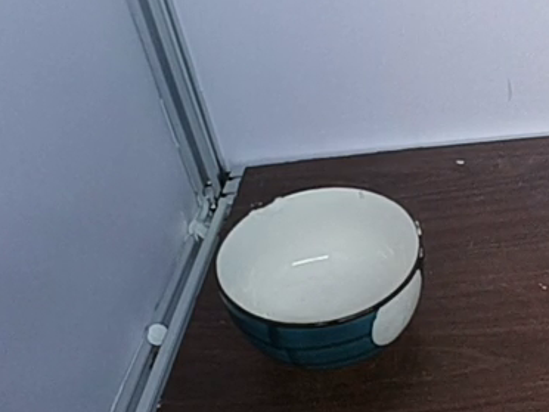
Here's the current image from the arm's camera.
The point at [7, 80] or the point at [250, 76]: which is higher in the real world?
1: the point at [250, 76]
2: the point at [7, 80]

2: the point at [7, 80]

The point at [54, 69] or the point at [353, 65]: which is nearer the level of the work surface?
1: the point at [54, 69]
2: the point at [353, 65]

2: the point at [353, 65]

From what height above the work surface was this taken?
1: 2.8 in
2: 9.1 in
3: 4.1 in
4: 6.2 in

2: 9.1 in

